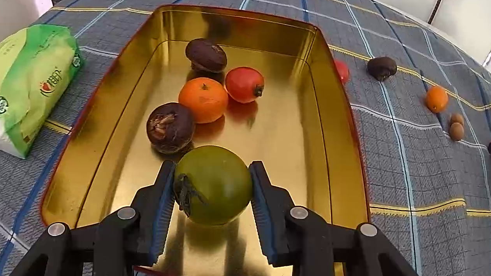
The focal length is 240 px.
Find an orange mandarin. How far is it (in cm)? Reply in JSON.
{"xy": [203, 100], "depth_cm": 17.7}
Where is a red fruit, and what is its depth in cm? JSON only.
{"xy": [245, 85], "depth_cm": 19.3}
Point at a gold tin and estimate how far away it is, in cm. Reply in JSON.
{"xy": [339, 137], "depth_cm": 15.7}
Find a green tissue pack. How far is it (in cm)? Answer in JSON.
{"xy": [20, 87], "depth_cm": 15.5}
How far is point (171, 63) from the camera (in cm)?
24.6
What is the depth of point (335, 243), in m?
0.06
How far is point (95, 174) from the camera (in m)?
0.16
